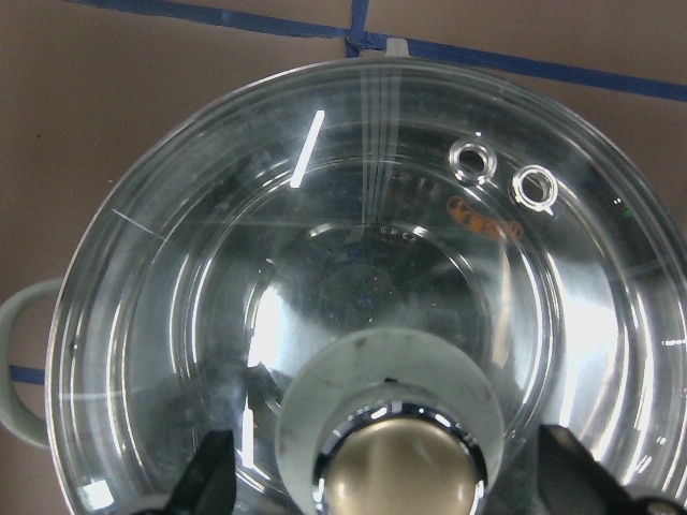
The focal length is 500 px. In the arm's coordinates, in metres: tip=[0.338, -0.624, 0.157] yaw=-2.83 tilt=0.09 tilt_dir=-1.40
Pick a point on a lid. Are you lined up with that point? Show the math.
Lid: at (339, 199)
Spot straight below the gripper: (382, 437)
Error right in the picture ≈ -0.012 m
Error up in the picture ≈ 0.086 m
Picture right, in the arm's axes = (cos(yaw), sin(yaw)) = (cos(-2.83), sin(-2.83)) = (-0.952, -0.307)
Picture up, in the arm's axes = (-sin(yaw), cos(yaw)) = (0.307, -0.952)
Move = error right × picture right + error up × picture up = -0.012 × (-0.952, -0.307) + 0.086 × (0.307, -0.952) = (0.038, -0.078) m
Goal = tip + move = (0.338, -0.624) + (0.038, -0.078) = (0.376, -0.702) m
Distance to move = √(0.038² + (-0.078)²) = 0.087 m
Lined up (within 0.02 m)? 0.087 ≥ 0.02, so no
